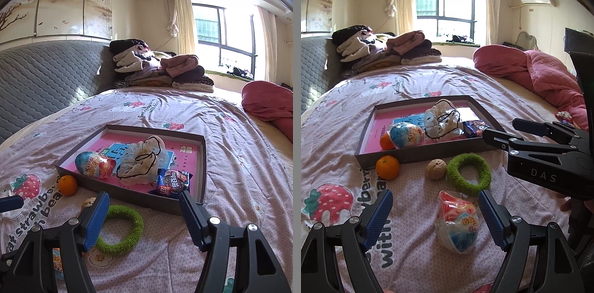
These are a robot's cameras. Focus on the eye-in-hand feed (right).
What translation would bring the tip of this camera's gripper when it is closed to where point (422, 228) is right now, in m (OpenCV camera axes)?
(-0.021, 0.065, 0.029)

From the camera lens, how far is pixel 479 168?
228 mm

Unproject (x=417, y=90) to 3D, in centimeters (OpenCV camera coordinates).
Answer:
(-11.8, -23.1, 52.9)

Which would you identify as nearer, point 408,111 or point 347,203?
point 347,203

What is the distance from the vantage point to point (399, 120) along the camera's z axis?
357mm

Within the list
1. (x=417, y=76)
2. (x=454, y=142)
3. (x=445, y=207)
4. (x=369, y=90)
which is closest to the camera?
(x=445, y=207)

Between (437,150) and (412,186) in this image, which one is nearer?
(412,186)

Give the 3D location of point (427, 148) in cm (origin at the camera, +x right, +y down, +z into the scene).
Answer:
(-3.4, 0.3, 23.9)

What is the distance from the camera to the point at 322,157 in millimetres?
234

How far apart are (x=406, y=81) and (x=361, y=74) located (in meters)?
0.750

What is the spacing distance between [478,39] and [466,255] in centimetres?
370.1

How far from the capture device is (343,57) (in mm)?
835

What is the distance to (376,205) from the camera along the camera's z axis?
82 mm

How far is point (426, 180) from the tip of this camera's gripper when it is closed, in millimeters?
89

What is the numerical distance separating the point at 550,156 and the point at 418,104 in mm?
391

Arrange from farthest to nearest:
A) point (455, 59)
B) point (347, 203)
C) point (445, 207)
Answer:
point (455, 59) > point (347, 203) > point (445, 207)

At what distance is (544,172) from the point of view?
8.2 centimetres

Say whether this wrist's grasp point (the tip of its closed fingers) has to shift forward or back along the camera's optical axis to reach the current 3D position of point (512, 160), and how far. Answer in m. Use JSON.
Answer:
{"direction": "back", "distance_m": 0.027}

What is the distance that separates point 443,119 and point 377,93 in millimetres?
390

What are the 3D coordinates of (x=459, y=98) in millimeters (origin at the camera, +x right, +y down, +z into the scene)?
(41, -156, 433)

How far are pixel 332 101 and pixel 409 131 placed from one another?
580 mm

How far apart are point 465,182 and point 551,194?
17.5cm

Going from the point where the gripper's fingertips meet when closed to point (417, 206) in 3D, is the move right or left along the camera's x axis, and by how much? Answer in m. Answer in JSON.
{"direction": "left", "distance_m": 0.033}

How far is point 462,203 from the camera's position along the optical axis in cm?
14.8

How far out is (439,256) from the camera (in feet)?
0.431

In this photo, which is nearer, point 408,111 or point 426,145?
point 426,145

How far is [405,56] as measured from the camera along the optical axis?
103.6 centimetres
